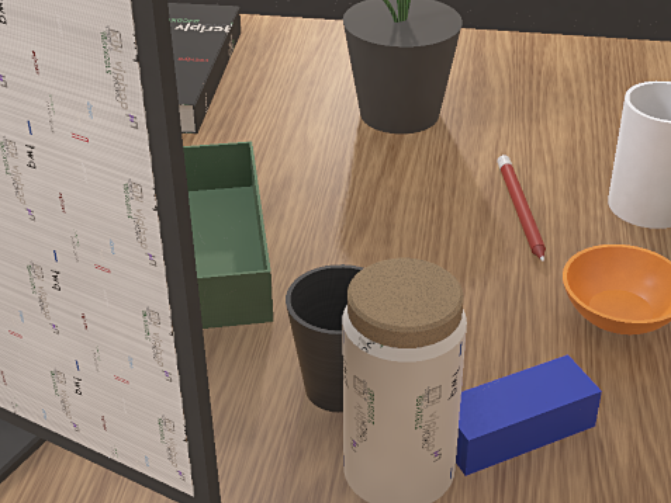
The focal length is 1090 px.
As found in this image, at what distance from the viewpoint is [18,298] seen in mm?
500

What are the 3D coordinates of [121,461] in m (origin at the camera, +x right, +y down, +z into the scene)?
(-0.103, 0.101, 0.532)

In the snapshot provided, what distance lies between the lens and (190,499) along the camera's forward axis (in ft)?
1.703

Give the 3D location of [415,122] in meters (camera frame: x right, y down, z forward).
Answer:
(0.072, -0.116, 0.976)

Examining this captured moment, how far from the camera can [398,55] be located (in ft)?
3.017

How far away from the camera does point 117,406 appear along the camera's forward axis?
50.7 centimetres

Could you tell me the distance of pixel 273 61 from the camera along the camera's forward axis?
1099 mm

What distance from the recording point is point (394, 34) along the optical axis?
0.932 metres

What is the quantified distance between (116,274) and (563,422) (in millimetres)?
335

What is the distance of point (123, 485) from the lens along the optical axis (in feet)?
2.162

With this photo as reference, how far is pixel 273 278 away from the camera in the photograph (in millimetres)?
816

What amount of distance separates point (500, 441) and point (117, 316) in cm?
28.3
